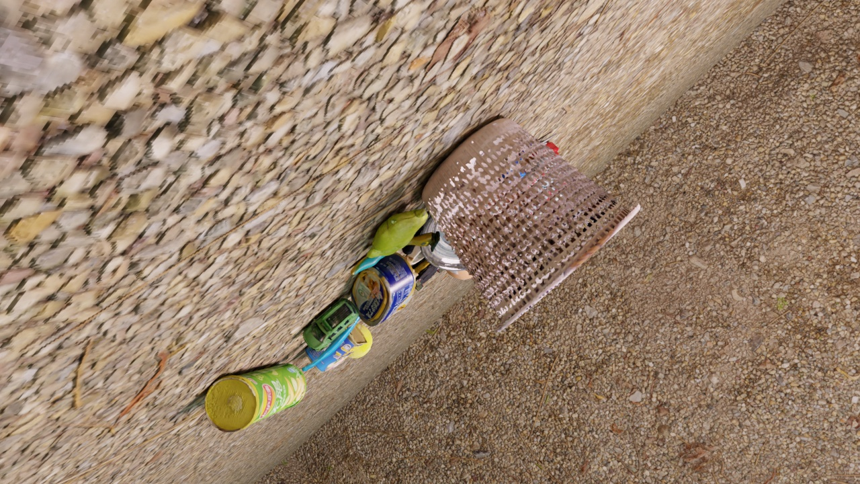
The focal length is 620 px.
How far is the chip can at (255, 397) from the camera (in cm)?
88.5
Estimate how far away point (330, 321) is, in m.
0.901
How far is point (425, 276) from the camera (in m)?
1.155
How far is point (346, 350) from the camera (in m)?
1.065
